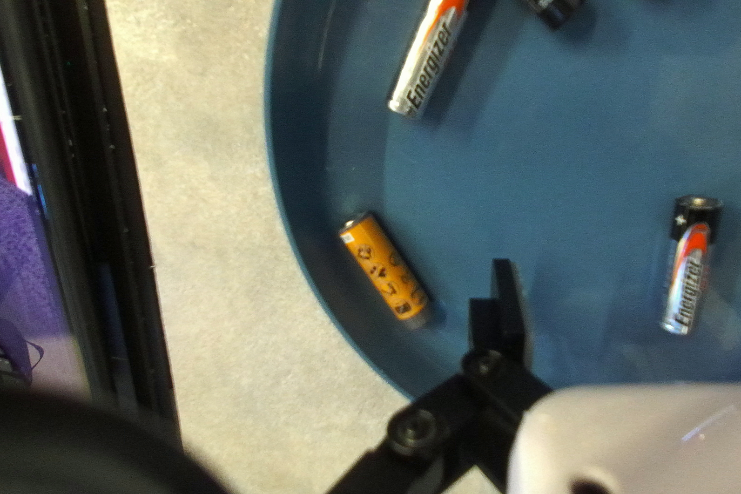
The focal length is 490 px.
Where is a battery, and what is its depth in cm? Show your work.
Location: (367, 241)
Edge pixels: (352, 219), (424, 325)
Span in the image = sqrt((424 - 352)^2 + (325 - 219)^2) = 128 px
Real span ≈ 4.9 cm
Distance = focal length * real span / span in the image = 490 * 4.9 / 128 = 18.8 cm
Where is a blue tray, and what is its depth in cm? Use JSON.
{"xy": [680, 97], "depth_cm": 15.8}
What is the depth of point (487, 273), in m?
0.192
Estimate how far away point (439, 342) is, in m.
0.206
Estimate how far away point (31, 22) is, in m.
0.167
